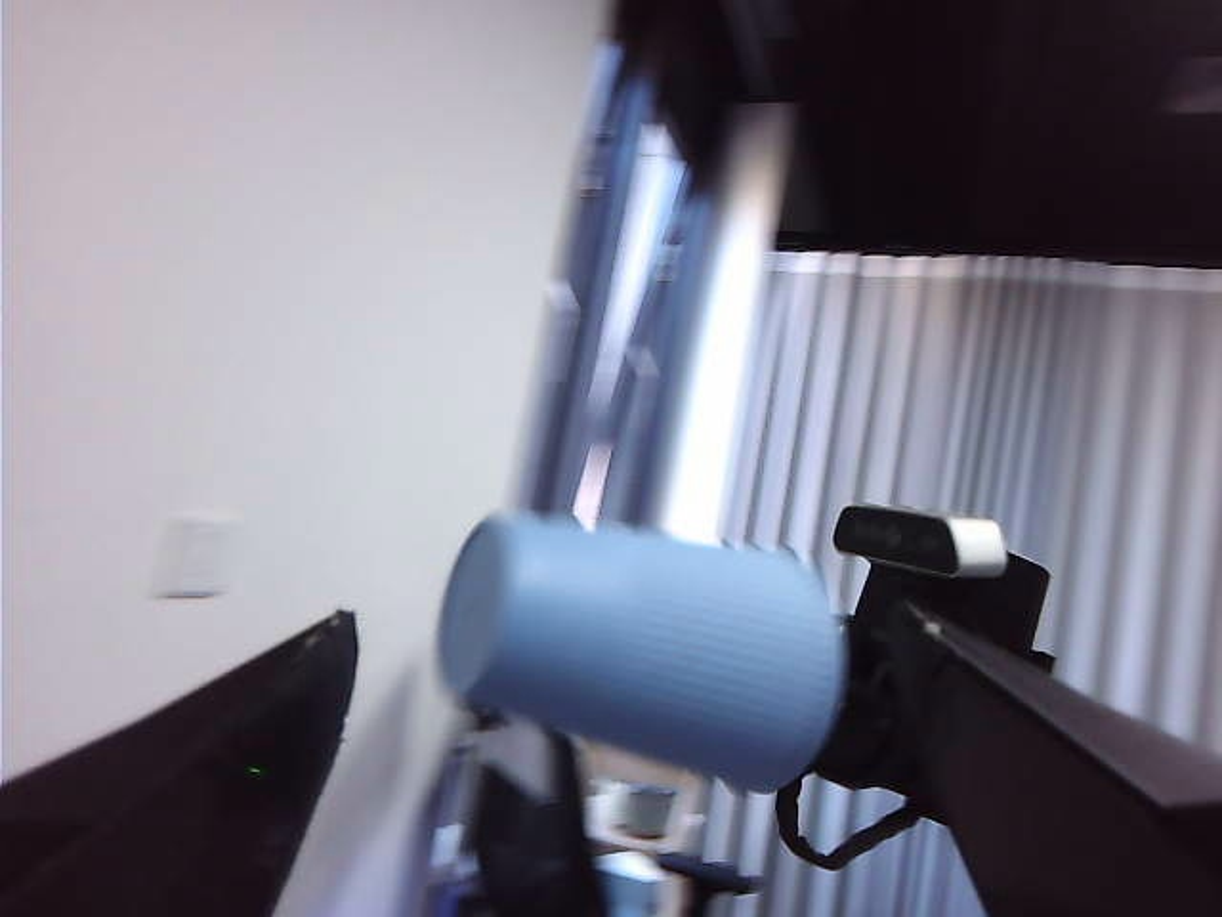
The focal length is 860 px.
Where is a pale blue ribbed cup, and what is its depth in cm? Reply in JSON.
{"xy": [697, 658], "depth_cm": 25.0}
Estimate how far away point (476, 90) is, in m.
1.256
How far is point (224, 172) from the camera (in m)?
0.909
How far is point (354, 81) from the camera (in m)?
1.033
